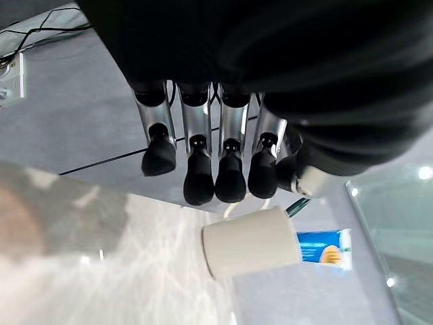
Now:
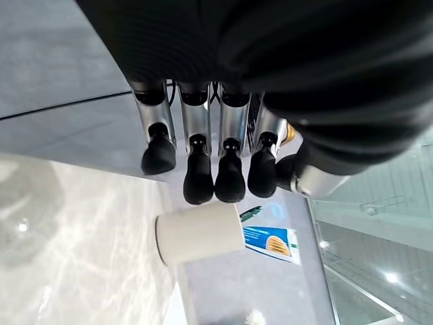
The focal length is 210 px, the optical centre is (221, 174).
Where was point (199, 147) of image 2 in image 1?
on the gripper
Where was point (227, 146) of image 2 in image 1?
on the gripper
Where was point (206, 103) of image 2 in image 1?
on the gripper
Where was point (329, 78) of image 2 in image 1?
on the gripper
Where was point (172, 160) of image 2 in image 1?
on the gripper
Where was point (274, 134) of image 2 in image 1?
on the gripper
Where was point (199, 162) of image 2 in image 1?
on the gripper
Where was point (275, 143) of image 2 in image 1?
on the gripper
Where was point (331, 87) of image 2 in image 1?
on the gripper
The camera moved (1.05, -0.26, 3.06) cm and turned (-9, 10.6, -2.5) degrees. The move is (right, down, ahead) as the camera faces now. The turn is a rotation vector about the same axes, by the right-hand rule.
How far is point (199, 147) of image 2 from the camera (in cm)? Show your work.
Same point in image 1: it moves with the camera, so can't triangulate
Depth ≈ 14.4 cm
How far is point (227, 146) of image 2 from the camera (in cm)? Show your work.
Same point in image 1: it moves with the camera, so can't triangulate
Depth ≈ 14.7 cm
